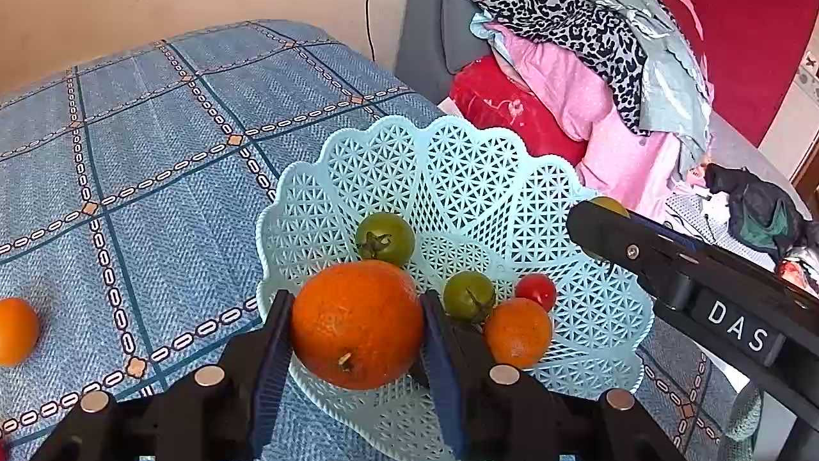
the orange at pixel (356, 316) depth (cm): 10
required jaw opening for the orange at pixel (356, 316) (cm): 4
